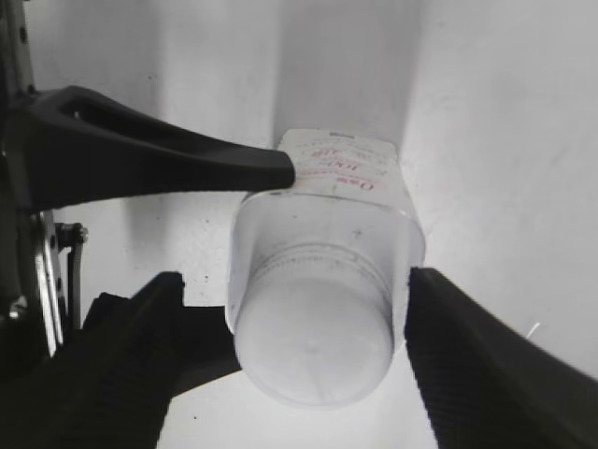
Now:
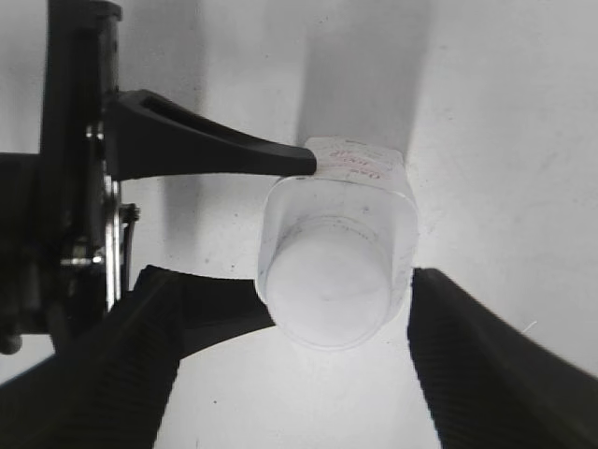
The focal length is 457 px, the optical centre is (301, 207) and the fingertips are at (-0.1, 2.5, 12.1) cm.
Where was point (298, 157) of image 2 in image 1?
[270, 167]
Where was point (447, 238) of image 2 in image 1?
[444, 241]
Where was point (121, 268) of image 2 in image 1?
[61, 306]
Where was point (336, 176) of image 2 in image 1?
[320, 189]
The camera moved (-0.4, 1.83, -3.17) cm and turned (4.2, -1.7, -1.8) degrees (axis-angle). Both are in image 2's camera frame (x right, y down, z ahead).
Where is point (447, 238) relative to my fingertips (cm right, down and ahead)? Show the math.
Match in image 1: (444, 241)
Lens distortion: small
Corrected for the turn = (444, 241) rotated by (-4.2, 1.7, 1.8) degrees = (459, 280)
Parallax in y = 280 - 238 = 42 px
Pixels from centre = 280 - 207 = 73 px
Depth = (focal length × move down - pixels from centre × move ahead) / parallax = (457 × 1.83 - 73 × (-3.17)) / 42 = (836.31 - (-231.41)) / 42 = 1067.72 / 42 = 25.4 cm
Right of the camera = (x - centre x) × depth / focal length = (447 - 301) × 25.4 / 457 = 8.1 cm
Down from the camera = (y - centre y) × depth / focal length = (238 - 207) × 25.4 / 457 = 1.7 cm
Offset = (right, down, depth) - fingertips = (8.1, 1.7, 25.4) - (-0.1, 2.5, 12.1) = (8.2, -0.8, 13.3) cm
Between the fingers? no
